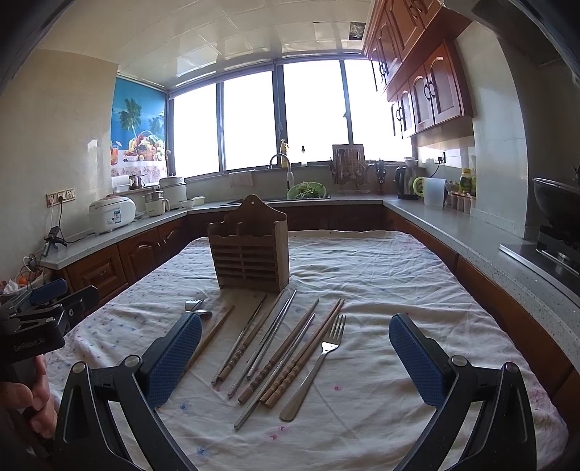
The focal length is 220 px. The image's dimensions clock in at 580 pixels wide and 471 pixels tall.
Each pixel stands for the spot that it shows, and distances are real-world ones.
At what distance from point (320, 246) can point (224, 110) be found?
7.039ft

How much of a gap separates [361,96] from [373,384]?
2.317 metres

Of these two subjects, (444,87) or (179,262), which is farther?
(444,87)

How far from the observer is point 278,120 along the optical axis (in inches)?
76.00

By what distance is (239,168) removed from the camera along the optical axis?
2146 mm

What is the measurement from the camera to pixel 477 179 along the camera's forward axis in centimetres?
69.3

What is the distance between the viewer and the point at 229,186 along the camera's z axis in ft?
6.614

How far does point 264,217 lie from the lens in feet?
1.455

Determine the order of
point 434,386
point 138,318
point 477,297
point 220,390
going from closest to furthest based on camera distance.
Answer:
point 434,386, point 220,390, point 138,318, point 477,297

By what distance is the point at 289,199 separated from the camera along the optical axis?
5.418 feet

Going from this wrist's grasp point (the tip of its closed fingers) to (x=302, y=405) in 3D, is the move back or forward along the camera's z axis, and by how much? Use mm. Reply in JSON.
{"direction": "forward", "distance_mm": 58}

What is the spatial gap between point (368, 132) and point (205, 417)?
7.411 feet

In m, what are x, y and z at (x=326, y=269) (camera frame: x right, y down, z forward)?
(0.072, 0.049, 0.509)

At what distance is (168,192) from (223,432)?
1.985 metres

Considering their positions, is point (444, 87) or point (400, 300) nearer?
point (400, 300)

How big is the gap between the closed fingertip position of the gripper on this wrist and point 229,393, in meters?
0.160

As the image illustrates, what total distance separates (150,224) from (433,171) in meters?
2.127

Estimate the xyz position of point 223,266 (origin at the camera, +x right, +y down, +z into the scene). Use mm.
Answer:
(-143, 37, 434)

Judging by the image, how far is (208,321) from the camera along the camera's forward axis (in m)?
0.337

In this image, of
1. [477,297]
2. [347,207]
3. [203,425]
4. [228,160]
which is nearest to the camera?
[203,425]

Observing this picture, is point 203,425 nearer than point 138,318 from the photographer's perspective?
Yes

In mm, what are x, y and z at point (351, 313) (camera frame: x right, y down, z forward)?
(92, 104, 341)

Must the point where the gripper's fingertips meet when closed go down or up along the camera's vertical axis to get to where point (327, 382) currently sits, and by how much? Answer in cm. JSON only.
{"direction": "down", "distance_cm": 11.2}

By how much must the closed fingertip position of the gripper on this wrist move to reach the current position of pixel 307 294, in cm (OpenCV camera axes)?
(2.3, 4.9, 28.4)

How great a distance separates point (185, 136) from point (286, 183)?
1393 mm

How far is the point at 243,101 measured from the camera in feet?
6.326

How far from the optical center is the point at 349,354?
0.835ft
